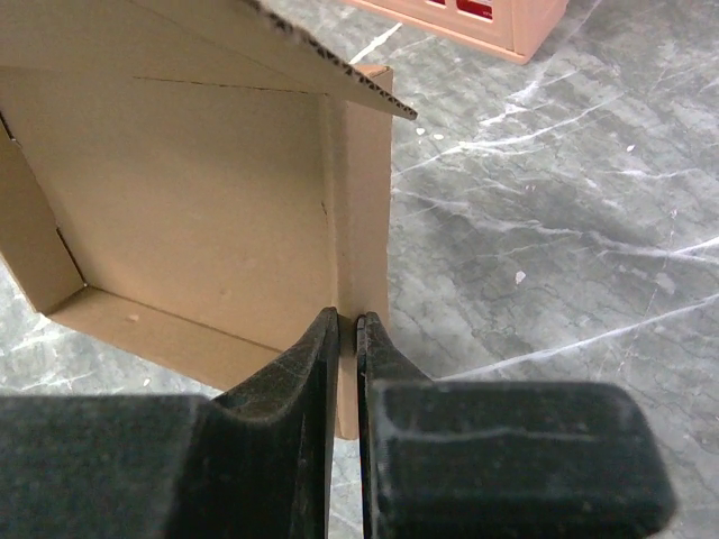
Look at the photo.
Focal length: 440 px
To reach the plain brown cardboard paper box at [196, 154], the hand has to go left.
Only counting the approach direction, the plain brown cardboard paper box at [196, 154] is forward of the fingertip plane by 54 mm.
